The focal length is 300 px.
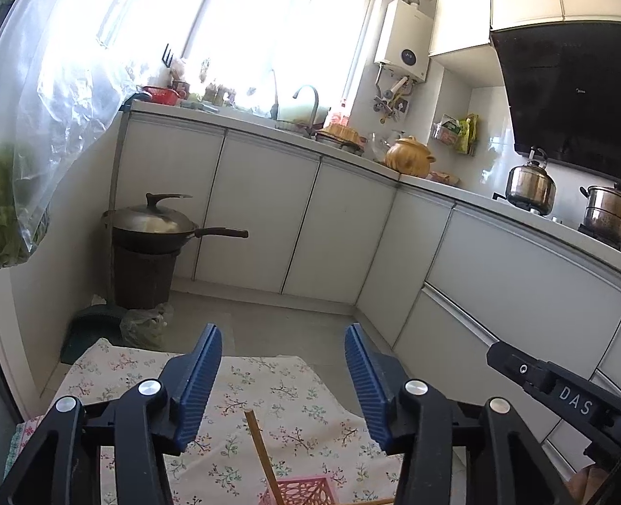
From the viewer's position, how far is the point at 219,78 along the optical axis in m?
1.46

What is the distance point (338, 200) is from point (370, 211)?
0.17 meters

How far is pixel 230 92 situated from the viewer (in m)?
1.50

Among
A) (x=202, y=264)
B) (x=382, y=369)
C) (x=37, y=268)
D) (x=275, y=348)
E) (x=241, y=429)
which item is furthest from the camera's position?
(x=202, y=264)

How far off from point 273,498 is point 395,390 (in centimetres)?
26.6

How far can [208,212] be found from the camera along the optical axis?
1.13 metres

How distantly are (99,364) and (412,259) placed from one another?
1.12m

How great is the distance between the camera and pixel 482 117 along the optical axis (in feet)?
4.76

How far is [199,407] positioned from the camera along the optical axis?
82 millimetres

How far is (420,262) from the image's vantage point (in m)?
1.13

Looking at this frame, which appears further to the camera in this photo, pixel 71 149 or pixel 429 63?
pixel 429 63

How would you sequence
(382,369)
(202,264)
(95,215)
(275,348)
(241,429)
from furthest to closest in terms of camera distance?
(202,264), (275,348), (95,215), (241,429), (382,369)

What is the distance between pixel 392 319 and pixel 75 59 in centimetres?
128.8

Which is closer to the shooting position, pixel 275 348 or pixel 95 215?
pixel 95 215

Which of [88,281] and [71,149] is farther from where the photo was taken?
[88,281]

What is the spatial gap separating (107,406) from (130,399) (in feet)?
0.04

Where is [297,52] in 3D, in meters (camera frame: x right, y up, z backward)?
(-0.058, 1.280, -1.579)

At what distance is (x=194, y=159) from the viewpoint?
40.75 inches

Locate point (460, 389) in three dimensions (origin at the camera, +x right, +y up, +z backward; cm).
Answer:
(49.7, -43.6, -79.5)

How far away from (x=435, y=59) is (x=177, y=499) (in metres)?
2.09

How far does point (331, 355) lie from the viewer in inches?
46.09

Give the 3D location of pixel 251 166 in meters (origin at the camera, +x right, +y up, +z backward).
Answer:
(-0.229, 0.341, -1.119)

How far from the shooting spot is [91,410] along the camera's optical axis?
0.208ft
